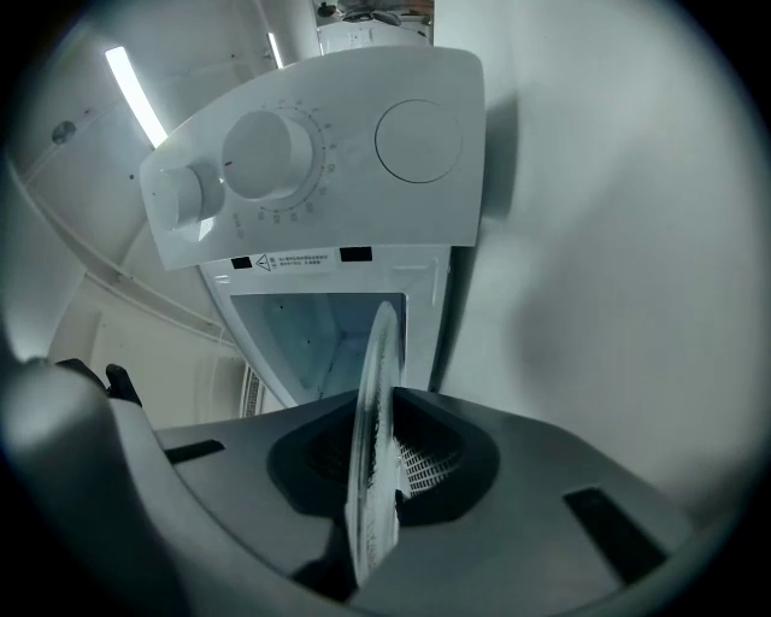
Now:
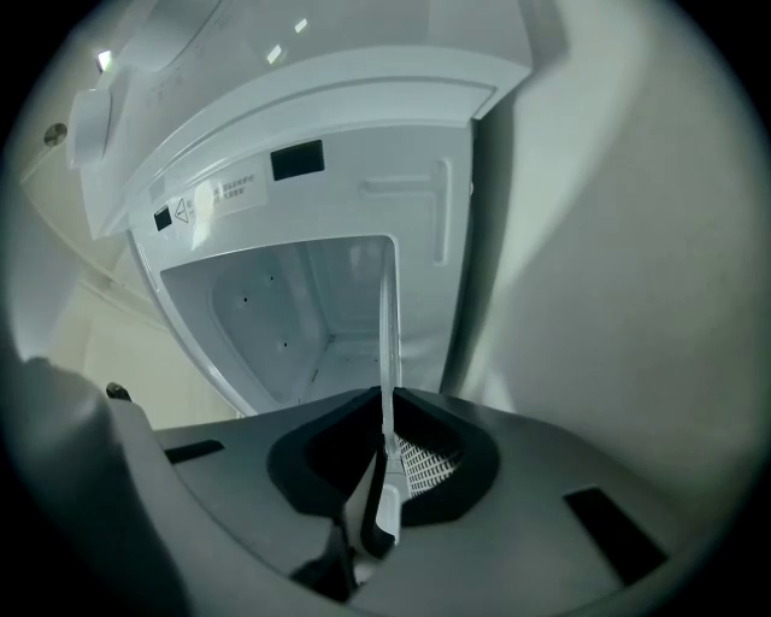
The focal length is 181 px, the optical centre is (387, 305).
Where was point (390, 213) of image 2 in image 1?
[405, 284]
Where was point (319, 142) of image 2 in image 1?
[370, 247]
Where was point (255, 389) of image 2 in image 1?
[290, 378]
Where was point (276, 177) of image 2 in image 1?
[342, 260]
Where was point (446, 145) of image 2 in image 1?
[437, 251]
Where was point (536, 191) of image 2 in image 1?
[482, 279]
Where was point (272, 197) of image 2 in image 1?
[339, 269]
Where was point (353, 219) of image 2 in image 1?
[386, 285]
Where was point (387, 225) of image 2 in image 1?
[403, 288]
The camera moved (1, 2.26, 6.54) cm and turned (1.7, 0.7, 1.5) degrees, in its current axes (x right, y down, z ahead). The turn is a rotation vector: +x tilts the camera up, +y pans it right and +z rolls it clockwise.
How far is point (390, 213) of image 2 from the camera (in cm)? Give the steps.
In image 1: (405, 284)
Lens distortion: small
Corrected for the turn = (405, 284) rotated by (-1.7, -0.7, -1.5) degrees = (402, 289)
Shift in y = 289 - 213 = 76 px
Pixels from centre = 289 - 305 = -16 px
Depth = (focal length · move down - pixels from centre · move ahead) / shift = (181 · 2.26 - (-16) · 6.54) / 76 = (409.06 - (-104.64)) / 76 = 513.7 / 76 = 6.8 cm
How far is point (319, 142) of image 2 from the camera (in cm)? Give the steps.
In image 1: (370, 247)
Lens distortion: too large to triangulate
Estimated depth ≈ 4.9 cm
